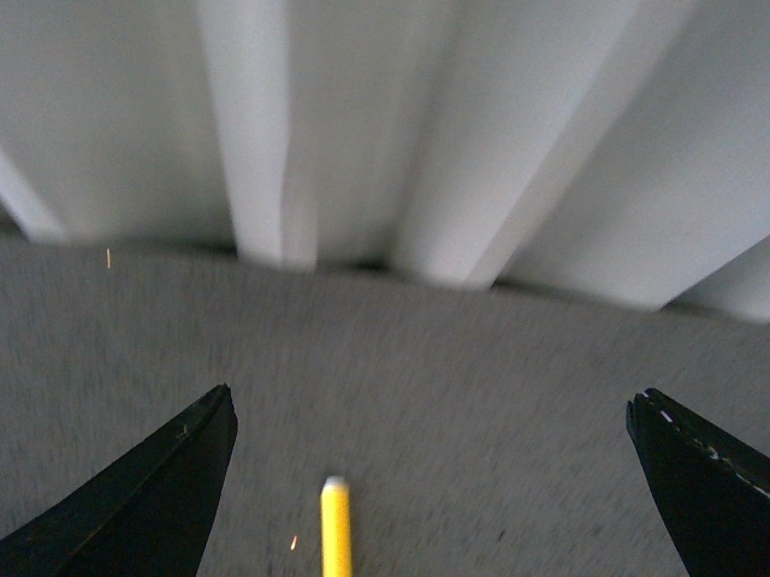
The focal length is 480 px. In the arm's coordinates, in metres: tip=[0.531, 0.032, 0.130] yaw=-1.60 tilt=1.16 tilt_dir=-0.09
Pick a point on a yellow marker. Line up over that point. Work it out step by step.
Yellow marker: pixel (335, 495)
Spot straight below the gripper: (345, 554)
Error right in the picture: about -0.009 m
Error up in the picture: about 0.032 m
Picture right, in the arm's axes = (cos(yaw), sin(yaw)) = (cos(-1.60), sin(-1.60)) = (-0.029, -1.000)
Picture up, in the arm's axes = (-sin(yaw), cos(yaw)) = (1.000, -0.029)
Move = error right * picture right + error up * picture up = -0.009 * (-0.029, -1.000) + 0.032 * (1.000, -0.029) = (0.032, 0.008) m
Target = tip + move = (0.531, 0.032) + (0.032, 0.008) = (0.563, 0.040) m
Length of the move = sqrt(0.032^2 + 0.008^2) = 0.033 m
Lined up to begin with (within 0.02 m)? 0.033 >= 0.02, so no
